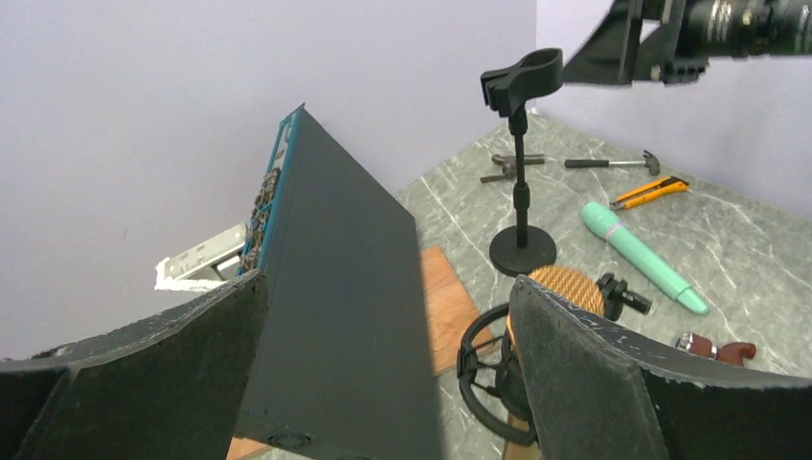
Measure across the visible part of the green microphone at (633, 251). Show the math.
Physical size ≈ 23.2 cm
Edges: (585, 205), (700, 314)
Size in the image = √((700 − 585)² + (314 − 205)²) = 158 px
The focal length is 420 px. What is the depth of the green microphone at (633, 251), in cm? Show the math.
Depth = focal length × physical size / size in the image = 420 × 23.2 / 158 = 61.7 cm
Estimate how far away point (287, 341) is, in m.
0.368
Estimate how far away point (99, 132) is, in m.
0.537
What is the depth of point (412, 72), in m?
0.769
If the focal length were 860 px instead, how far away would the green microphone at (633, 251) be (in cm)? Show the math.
Depth = focal length × physical size / size in the image = 860 × 23.2 / 158 = 126.3 cm
